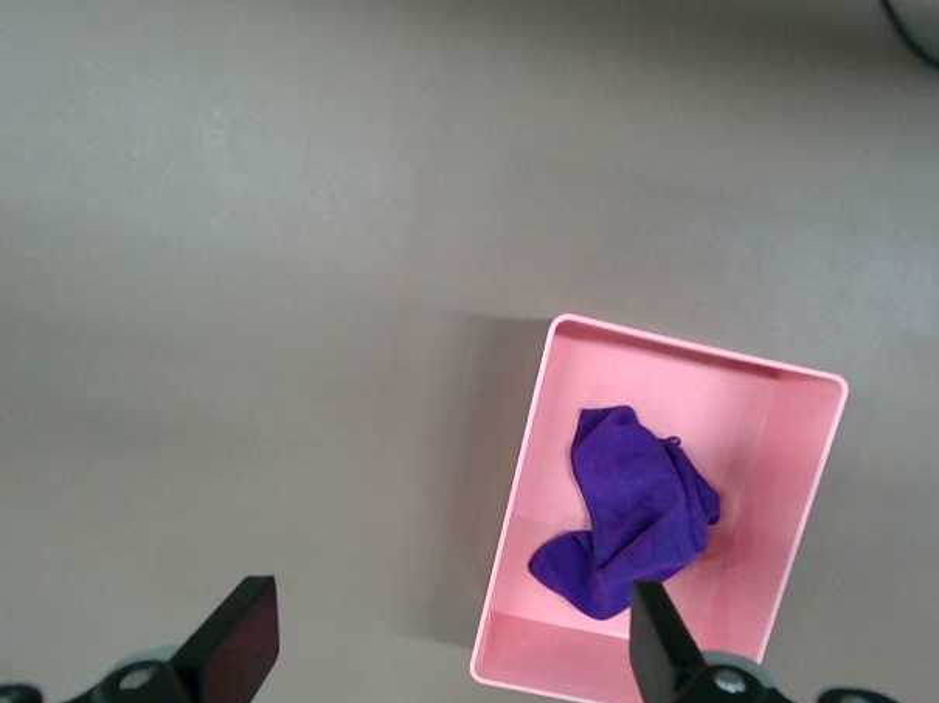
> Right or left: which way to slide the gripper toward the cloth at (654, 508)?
right
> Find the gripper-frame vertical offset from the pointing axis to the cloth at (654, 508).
10.8 cm down
